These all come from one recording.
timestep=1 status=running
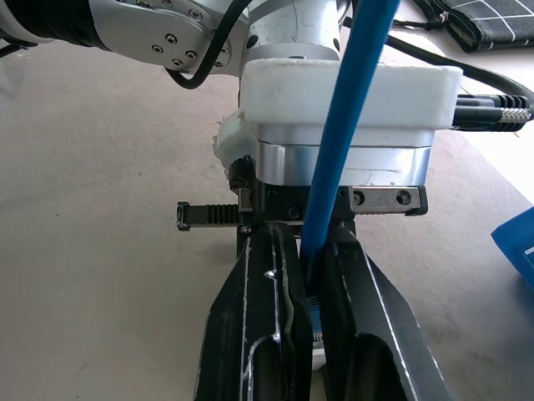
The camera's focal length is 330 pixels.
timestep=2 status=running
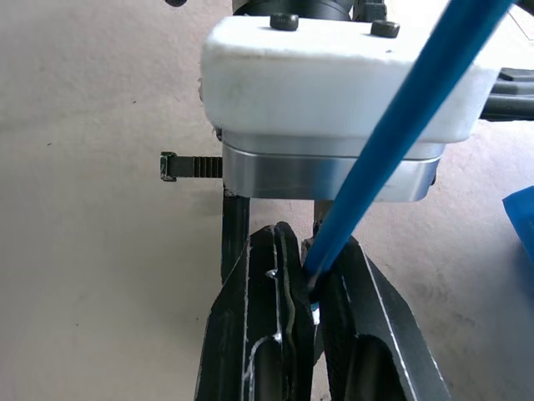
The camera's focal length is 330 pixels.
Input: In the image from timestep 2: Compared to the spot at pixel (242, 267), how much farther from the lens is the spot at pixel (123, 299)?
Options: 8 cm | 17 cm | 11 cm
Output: 8 cm
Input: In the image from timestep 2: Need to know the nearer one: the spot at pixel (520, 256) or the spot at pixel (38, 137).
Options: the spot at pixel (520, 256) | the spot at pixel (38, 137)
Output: the spot at pixel (520, 256)
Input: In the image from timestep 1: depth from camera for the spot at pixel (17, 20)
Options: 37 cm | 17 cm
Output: 17 cm
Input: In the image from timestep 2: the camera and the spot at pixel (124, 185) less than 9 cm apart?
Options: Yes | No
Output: No
